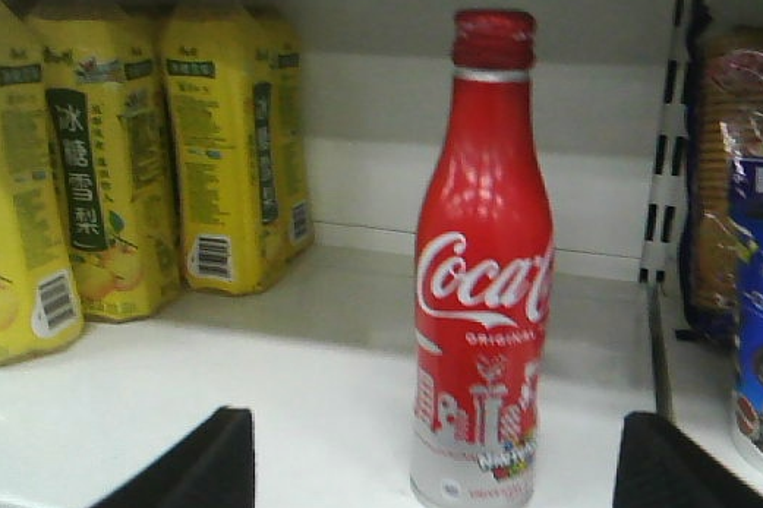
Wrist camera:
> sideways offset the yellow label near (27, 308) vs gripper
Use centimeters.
Left: 21.6 cm
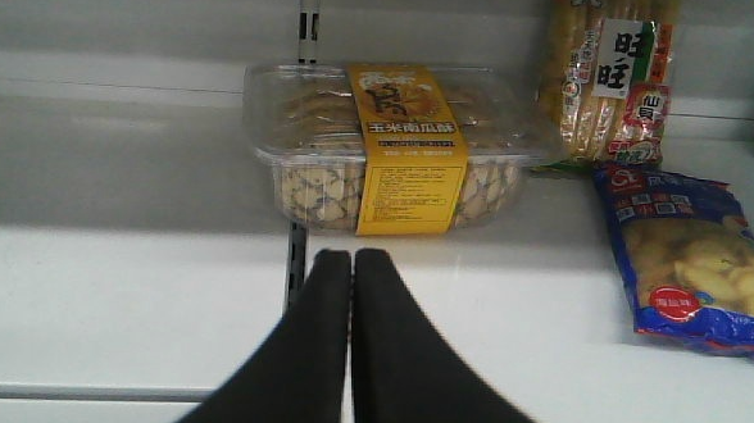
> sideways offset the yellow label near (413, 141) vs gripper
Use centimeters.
Right: 4.4 cm
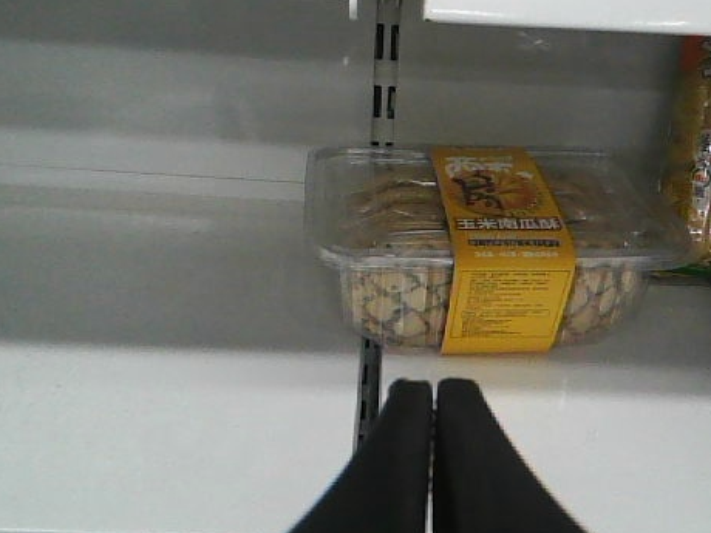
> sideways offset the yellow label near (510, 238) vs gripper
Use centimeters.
Right: 4.6 cm
